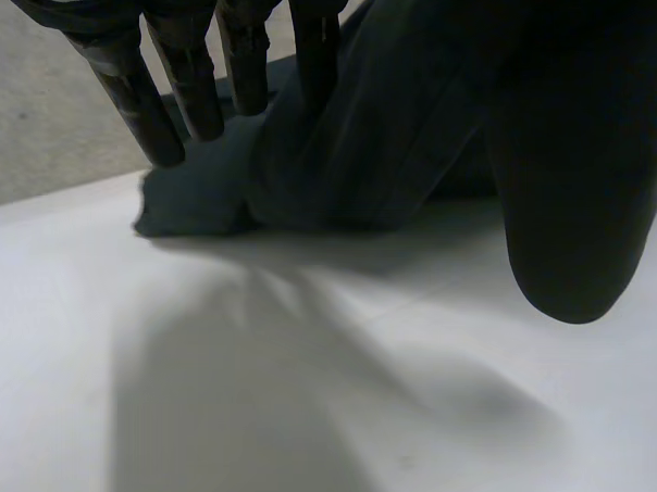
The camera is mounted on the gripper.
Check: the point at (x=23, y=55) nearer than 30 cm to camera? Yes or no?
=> No.
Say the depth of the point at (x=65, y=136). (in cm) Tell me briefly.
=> Depth: 56.2 cm.
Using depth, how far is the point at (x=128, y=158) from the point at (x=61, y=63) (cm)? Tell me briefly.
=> Looks like 13.7 cm.
